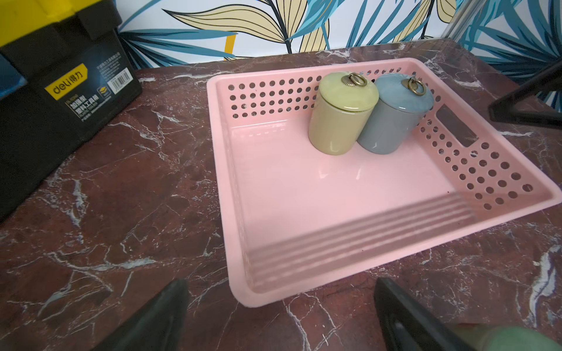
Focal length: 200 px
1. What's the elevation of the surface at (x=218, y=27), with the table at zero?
4.7 cm
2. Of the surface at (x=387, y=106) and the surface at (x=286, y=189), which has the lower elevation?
the surface at (x=286, y=189)
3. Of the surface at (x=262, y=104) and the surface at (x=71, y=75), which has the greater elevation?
the surface at (x=71, y=75)
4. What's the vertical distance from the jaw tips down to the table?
13.4 cm
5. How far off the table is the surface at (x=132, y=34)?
4.7 cm
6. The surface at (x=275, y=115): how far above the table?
1.7 cm
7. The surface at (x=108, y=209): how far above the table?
0.0 cm
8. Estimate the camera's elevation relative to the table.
24.1 cm
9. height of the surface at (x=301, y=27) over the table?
3.4 cm
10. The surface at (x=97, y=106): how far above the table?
3.4 cm
